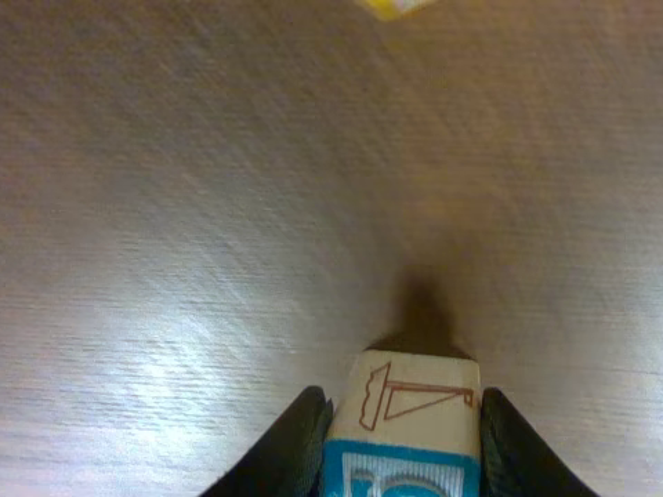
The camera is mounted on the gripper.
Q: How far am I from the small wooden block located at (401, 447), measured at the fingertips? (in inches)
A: 0.6 inches from the fingertips.
